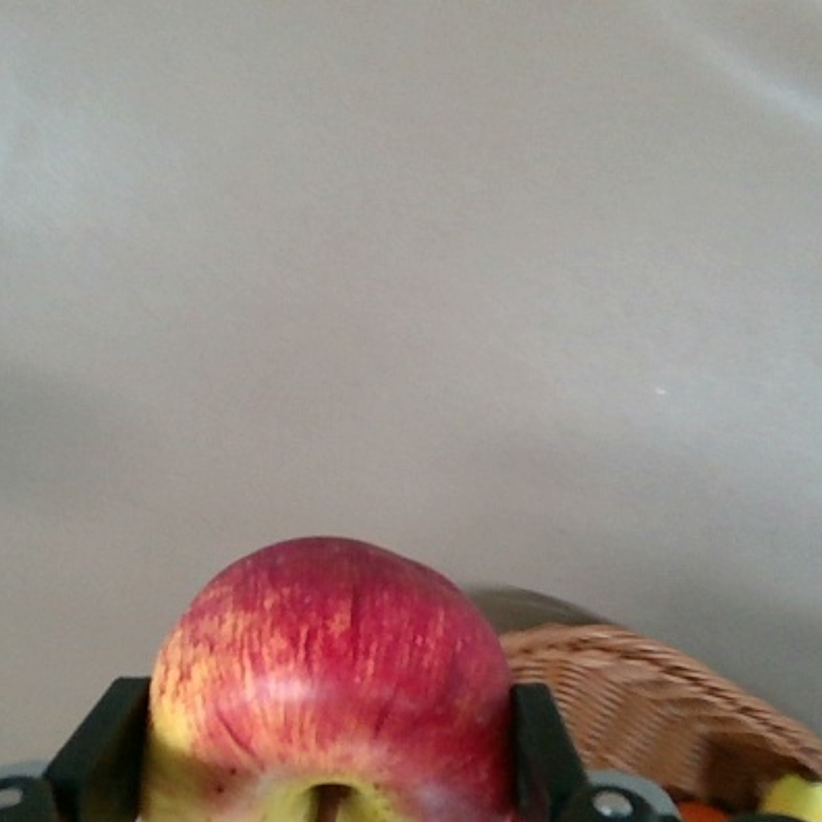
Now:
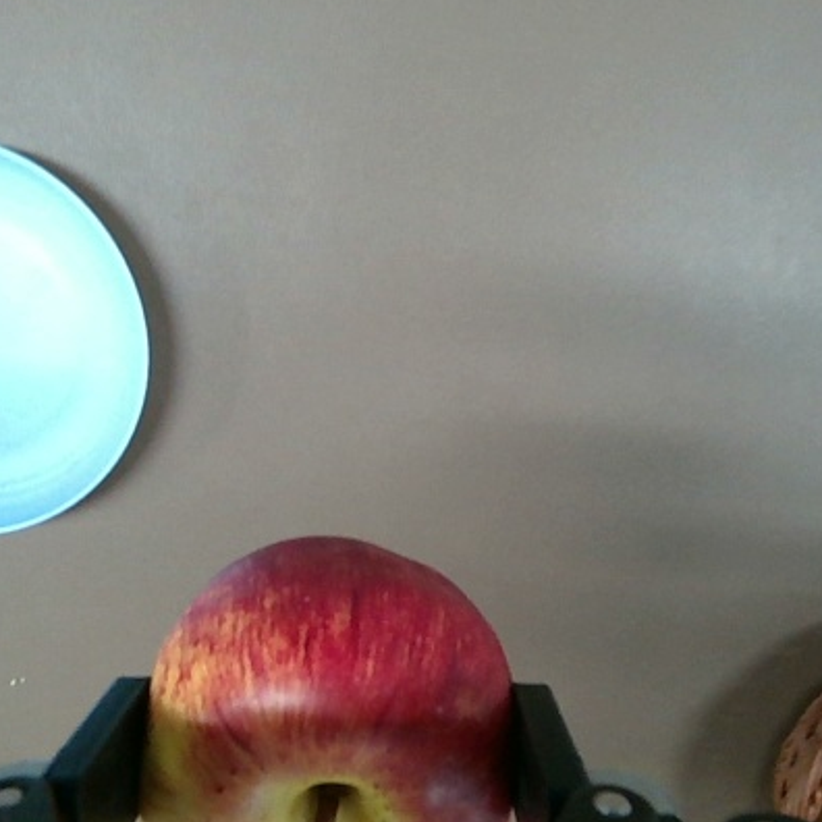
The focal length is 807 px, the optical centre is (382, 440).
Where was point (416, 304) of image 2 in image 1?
[89, 219]
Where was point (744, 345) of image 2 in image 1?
[392, 312]
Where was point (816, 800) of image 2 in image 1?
hidden
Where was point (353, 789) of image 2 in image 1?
moved
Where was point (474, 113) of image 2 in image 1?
[163, 54]
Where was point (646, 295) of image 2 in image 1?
[305, 249]
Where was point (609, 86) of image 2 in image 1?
[288, 54]
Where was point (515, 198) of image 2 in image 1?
[193, 138]
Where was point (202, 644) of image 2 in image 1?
moved
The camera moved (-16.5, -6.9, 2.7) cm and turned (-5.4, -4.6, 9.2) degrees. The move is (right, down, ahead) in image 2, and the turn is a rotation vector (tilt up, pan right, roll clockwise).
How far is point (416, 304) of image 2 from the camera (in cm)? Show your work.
Match in image 1: (89, 219)
Lens distortion: small
With the camera's turn undone = (89, 219) rotated by (5.4, 4.6, -9.2) degrees = (116, 188)
Shift in x = 116 - 416 = -300 px
Pixels from centre = 116 - 382 = -266 px
Depth = (focal length * move right - pixels from centre * move ahead) / shift = (807 * (-16.5) - (-266) * 2.7) / (-300) = (-13315.5 - (-718.2)) / (-300) = -12597.3 / (-300) = 42.0 cm
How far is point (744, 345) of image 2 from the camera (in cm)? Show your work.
Match in image 1: (392, 312)
Lens distortion: small
With the camera's turn undone = (392, 312) rotated by (5.4, 4.6, -9.2) degrees = (430, 227)
Shift in x = 430 - 744 = -314 px
Pixels from centre = 430 - 382 = 48 px
Depth = (focal length * move right - pixels from centre * move ahead) / shift = (807 * (-16.5) - 48 * 2.7) / (-314) = (-13315.5 - 129.6) / (-314) = -13445.1 / (-314) = 42.8 cm
